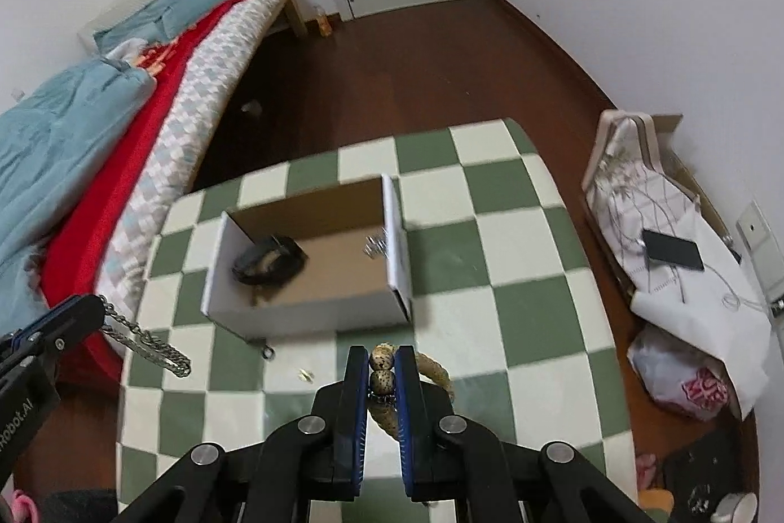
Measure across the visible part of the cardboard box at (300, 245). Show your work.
Real span ≈ 14.2 cm
Edge pixels: (294, 195), (311, 336)
Span in the image = √((311 − 294)² + (336 − 195)²) = 142 px
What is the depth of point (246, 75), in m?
1.723
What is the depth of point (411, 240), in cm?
36.3
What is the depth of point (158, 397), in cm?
33.6
